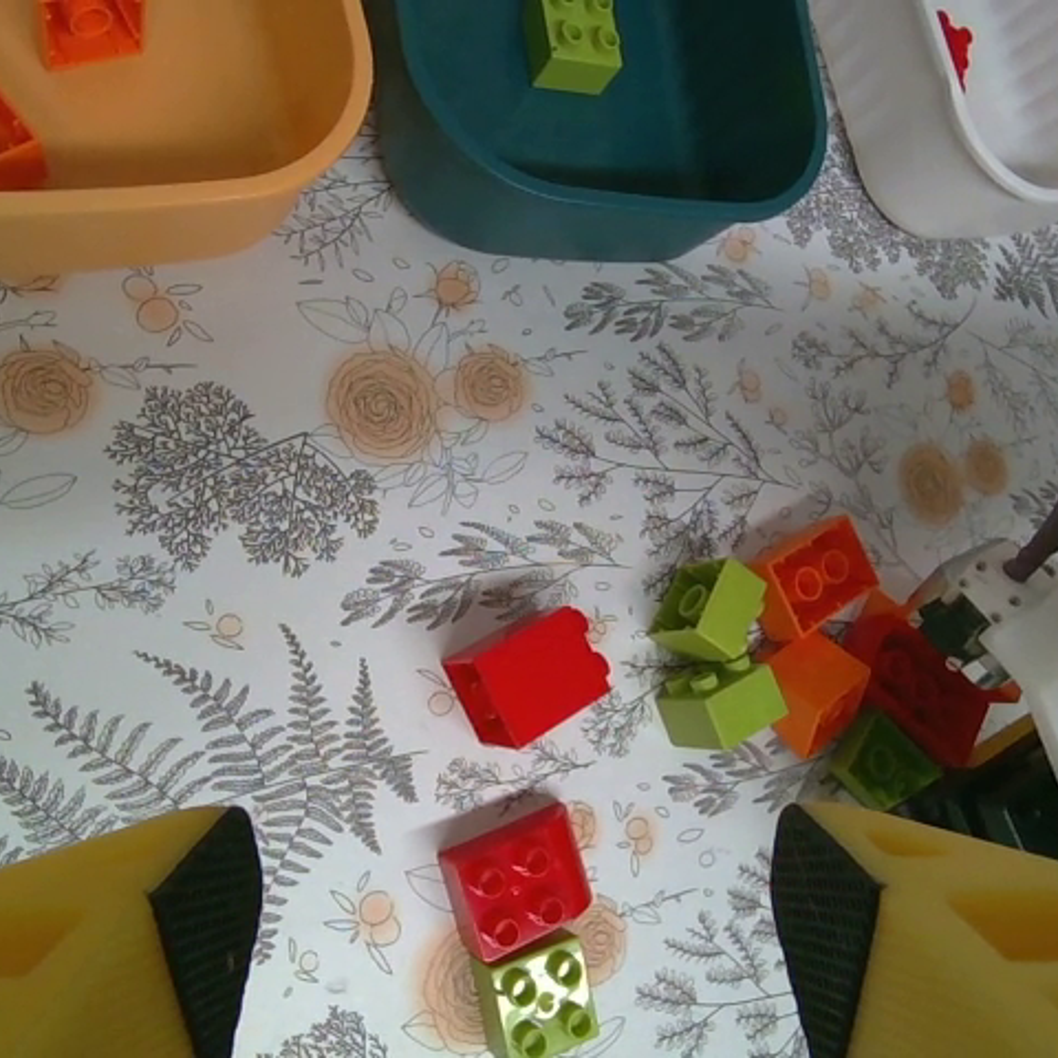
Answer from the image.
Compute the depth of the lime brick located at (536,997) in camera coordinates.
10.3 inches
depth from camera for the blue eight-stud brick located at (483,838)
This image doesn't seem to have a blue eight-stud brick in it.
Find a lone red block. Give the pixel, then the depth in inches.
(527,673), 10.6 inches
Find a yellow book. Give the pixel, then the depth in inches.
I don't see the yellow book anywhere in the frame.
